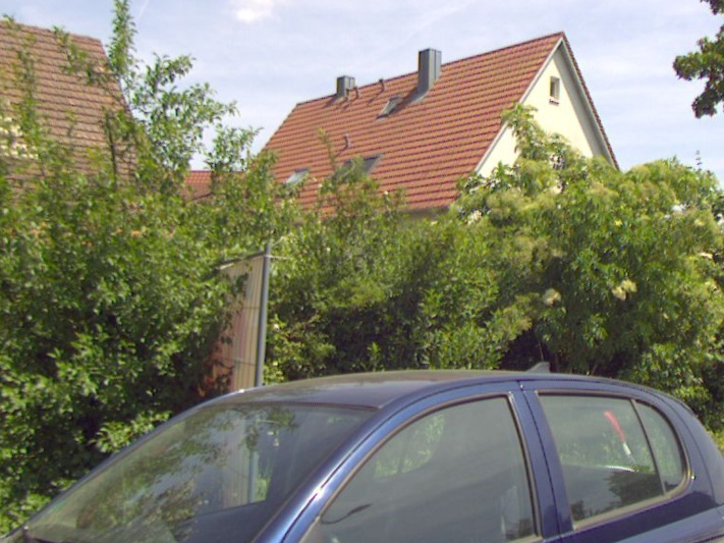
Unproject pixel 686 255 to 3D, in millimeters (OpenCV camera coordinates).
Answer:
(3556, -160, 11061)

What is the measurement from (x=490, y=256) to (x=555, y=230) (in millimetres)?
1029

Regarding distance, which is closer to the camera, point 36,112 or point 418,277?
point 36,112

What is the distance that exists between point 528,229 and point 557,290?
6.22ft

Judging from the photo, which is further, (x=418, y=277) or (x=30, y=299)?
(x=418, y=277)

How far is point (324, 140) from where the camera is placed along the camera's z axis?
931cm

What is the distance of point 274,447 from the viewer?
2.86 metres

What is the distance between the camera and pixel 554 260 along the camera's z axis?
10.8m

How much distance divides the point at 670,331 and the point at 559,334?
61.8 inches

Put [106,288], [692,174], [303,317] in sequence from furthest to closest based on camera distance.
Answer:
[692,174], [303,317], [106,288]

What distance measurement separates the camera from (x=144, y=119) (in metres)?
6.93

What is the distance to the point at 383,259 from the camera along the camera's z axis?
379 inches

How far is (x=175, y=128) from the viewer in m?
6.93

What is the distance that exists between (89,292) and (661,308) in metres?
6.75

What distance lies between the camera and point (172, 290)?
6.64 metres

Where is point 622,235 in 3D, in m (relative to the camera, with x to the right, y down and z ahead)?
(2.72, -0.35, 10.58)

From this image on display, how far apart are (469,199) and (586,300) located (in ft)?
10.4

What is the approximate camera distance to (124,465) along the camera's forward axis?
3428mm

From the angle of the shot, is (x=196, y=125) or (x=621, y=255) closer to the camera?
(x=196, y=125)

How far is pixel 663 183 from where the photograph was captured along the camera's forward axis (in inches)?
469

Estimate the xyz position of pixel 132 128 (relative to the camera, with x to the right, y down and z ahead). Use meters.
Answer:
(-1.53, -0.91, 6.88)

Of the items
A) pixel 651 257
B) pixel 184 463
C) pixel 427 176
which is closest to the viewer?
pixel 184 463

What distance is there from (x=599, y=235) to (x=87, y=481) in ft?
26.0
